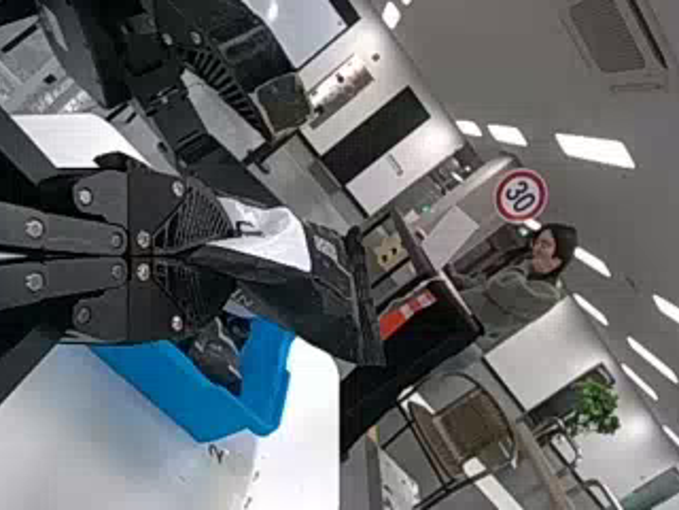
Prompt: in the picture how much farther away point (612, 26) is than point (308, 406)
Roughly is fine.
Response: 6 ft.

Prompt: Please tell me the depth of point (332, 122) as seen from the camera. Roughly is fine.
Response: 21 ft.

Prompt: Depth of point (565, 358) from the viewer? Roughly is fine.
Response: 22 ft.

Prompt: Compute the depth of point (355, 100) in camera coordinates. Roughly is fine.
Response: 20 ft.

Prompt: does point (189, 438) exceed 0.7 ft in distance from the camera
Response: Yes.

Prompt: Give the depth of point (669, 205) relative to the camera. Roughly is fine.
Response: 11 ft.

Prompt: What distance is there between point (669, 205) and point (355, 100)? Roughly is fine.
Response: 13 ft.

